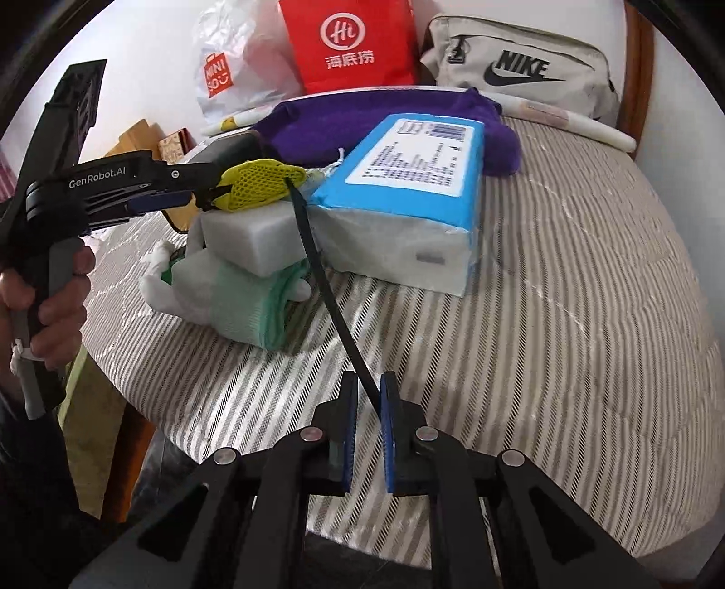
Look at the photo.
Query: What's the camera's distance to the spot at (244, 297)?
Result: ~0.162 metres
Query: Which has the larger depth value, the spot at (382, 183) or the spot at (391, 511)?
Result: The spot at (382, 183)
Query: The spot at (555, 351) is how far from the camera?
Result: ~0.132 metres
Query: Does the spot at (271, 387) or the spot at (493, 243) sit farther from the camera?
Result: The spot at (493, 243)
Query: Checking: how far is the spot at (304, 314) from my camera right now?
Result: ~0.177 metres
Query: what is distance between the spot at (555, 351) and the spot at (382, 183)
Result: ~0.138 metres
